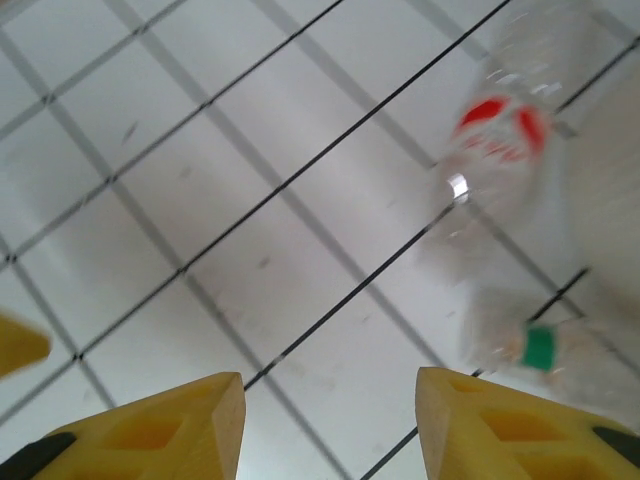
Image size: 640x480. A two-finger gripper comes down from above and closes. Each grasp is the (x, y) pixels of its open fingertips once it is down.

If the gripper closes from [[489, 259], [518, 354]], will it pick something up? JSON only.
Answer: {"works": false, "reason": "finger_hits_object"}

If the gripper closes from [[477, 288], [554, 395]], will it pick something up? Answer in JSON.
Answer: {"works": true}

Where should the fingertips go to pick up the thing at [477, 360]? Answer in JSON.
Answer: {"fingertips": [[497, 306], [506, 385]]}

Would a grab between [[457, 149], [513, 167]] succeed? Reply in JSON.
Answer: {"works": false, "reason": "too_narrow"}

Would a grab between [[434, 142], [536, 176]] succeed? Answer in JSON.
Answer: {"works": true}

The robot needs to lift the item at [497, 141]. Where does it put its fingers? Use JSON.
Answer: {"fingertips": [[430, 139], [541, 177]]}

